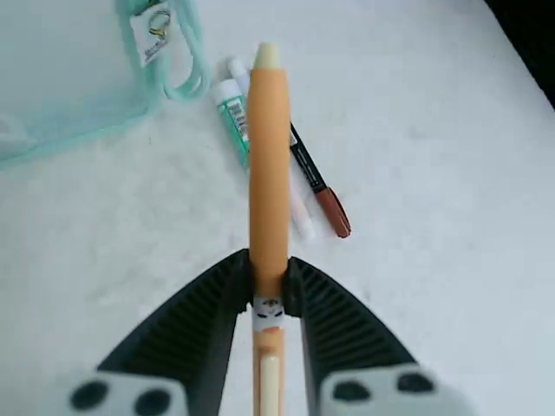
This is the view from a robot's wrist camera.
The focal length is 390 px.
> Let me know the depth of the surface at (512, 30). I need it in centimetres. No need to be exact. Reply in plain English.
Roughly 39 centimetres.
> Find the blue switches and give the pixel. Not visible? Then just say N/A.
N/A
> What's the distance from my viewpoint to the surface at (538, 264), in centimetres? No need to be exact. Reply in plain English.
Somewhere near 38 centimetres.
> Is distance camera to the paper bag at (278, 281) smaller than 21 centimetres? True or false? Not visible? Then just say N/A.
N/A
